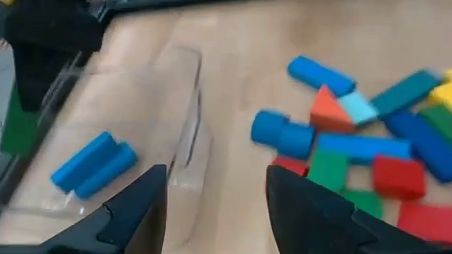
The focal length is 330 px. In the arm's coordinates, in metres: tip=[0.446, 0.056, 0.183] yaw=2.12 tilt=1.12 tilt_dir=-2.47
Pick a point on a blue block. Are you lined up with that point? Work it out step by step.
Blue block: pixel (95, 162)
Where the gripper would land if it went straight down: below the image
Error right in the image ≈ -0.149 m
Error up in the image ≈ 0.145 m
Image right, in the arm's axes = (cos(yaw), sin(yaw)) = (cos(2.12), sin(2.12)) = (-0.522, 0.853)
Image up, in the arm's axes = (-sin(yaw), cos(yaw)) = (-0.853, -0.522)
Move = error right × image right + error up × image up = -0.149 × (-0.522, 0.853) + 0.145 × (-0.853, -0.522) = (-0.046, -0.203) m
New position = tip + move = (0.446, 0.056) + (-0.046, -0.203) = (0.400, -0.147) m
Distance to move = √((-0.046)² + (-0.203)²) = 0.208 m
Lined up (within 0.02 m)? 0.208 ≥ 0.02, so no
